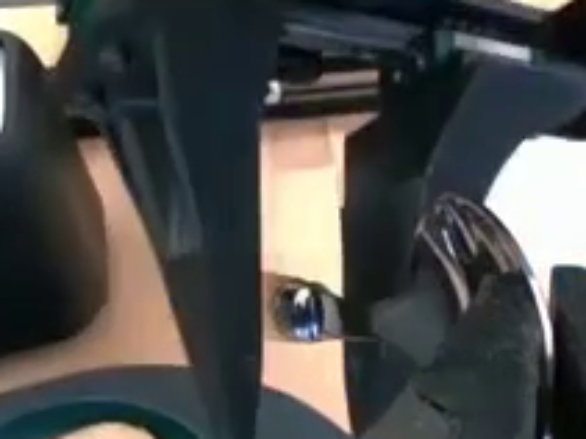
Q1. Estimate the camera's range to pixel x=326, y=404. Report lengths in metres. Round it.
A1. 0.59m

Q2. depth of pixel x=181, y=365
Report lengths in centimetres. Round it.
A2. 62cm

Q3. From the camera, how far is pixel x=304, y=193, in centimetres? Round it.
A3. 72cm

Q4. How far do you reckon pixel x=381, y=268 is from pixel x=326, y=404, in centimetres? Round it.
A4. 42cm

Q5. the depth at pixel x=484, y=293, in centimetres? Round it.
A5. 10cm

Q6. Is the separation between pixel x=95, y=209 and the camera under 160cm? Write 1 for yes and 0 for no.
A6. 1

